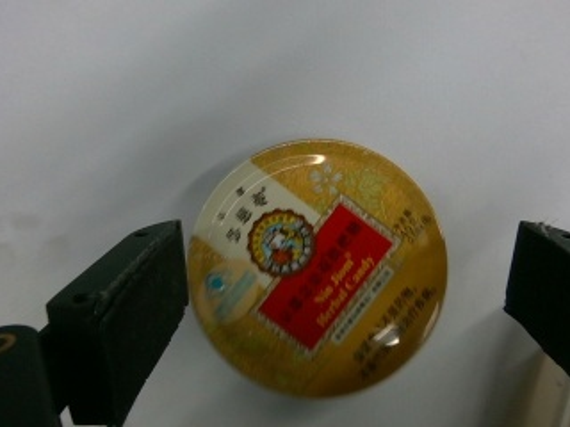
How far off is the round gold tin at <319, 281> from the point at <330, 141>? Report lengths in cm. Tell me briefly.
About 3.7 centimetres apart.
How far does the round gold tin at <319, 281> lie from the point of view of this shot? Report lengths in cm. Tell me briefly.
10.2 centimetres, roughly.
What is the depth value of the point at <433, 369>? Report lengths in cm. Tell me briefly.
Maybe 12.3 centimetres.
